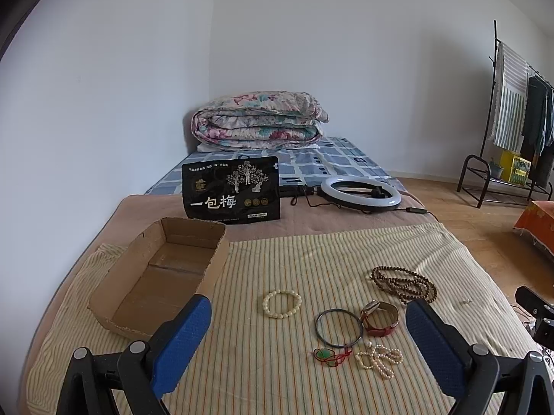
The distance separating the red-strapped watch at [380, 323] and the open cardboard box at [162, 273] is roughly 39 cm.
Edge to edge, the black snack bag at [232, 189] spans 16 cm.
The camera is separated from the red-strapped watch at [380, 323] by 33 cm.
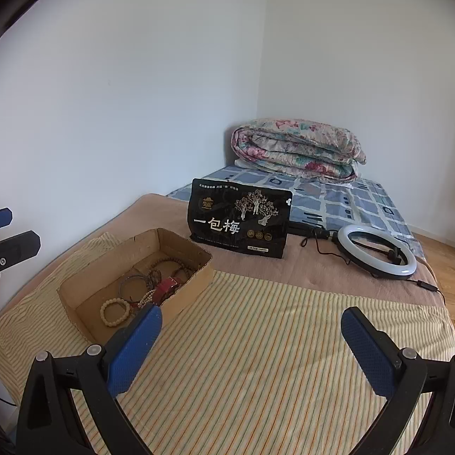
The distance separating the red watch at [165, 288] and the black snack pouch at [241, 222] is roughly 24 cm.
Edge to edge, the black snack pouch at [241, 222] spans 15 cm.
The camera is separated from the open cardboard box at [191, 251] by 41 cm.
